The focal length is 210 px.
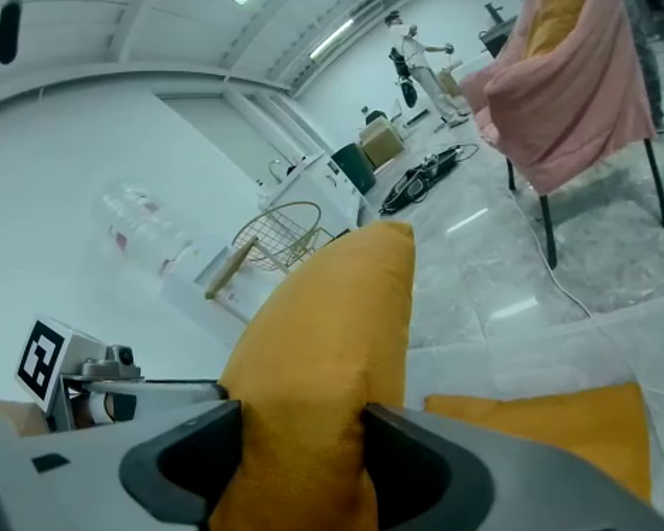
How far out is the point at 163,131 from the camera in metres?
1.310

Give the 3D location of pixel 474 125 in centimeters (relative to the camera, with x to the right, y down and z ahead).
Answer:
(159.9, -158.2, 205.2)

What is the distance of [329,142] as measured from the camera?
4755 mm

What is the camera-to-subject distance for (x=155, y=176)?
1091 mm

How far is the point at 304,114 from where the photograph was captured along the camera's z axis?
4.683m

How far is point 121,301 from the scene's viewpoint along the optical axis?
2.195ft

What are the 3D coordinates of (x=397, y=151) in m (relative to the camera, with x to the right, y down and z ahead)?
(1.135, -1.943, 3.503)

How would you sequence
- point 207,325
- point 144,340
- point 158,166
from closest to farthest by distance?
point 144,340
point 207,325
point 158,166

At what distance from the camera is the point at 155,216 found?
74.5 centimetres

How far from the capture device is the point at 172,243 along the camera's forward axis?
0.777m

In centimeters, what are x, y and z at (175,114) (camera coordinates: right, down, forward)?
(-135.9, -145.3, 149.5)

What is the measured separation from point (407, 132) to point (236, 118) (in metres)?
3.485

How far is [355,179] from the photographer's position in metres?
2.839

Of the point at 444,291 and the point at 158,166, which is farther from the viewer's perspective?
the point at 158,166

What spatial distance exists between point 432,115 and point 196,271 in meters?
5.392

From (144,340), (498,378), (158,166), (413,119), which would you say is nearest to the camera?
(498,378)

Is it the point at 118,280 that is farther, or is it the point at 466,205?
the point at 466,205

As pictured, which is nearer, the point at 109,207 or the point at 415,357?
the point at 415,357

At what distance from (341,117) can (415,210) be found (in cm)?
478.1

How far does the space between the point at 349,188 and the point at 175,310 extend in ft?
6.429

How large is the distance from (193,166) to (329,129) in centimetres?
478.0

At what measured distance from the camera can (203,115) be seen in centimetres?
213.1

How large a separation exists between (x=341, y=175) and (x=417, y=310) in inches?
71.39
